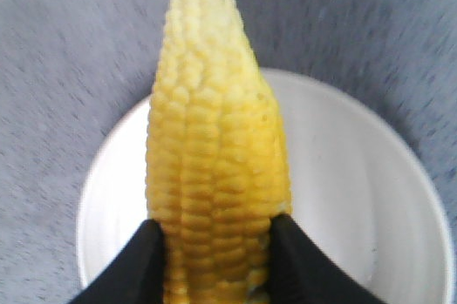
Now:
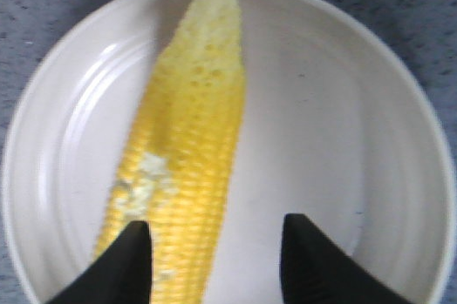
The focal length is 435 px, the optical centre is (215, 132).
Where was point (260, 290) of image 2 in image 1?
out of view
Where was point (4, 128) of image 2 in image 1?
[75, 189]
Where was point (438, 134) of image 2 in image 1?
[424, 184]
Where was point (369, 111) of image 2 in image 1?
[368, 166]
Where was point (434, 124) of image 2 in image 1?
[420, 177]
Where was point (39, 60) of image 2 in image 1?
[103, 134]
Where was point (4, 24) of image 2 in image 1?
[76, 107]
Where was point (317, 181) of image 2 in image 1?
[331, 225]
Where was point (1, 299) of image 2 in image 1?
out of view
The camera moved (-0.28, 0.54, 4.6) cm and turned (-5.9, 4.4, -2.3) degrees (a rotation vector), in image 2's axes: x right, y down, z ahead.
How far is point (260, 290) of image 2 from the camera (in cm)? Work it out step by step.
In image 1: out of view, so can't triangulate
Depth by eye: about 19.8 cm
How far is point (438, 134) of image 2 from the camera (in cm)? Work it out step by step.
In image 1: (424, 184)
Lens distortion: small
Without the rotation = (424, 184) rotated by (5.9, -4.4, 2.3) degrees = (382, 145)
Shift in x = 382 - 438 = -56 px
Pixels from centre = 382 - 215 = 167 px
Depth = (focal length * move right - pixels from centre * move ahead) / shift = (435 * (-0.28) - 167 * 4.6) / (-56) = (-121.8 - 768.2) / (-56) = -890 / (-56) = 15.9 cm
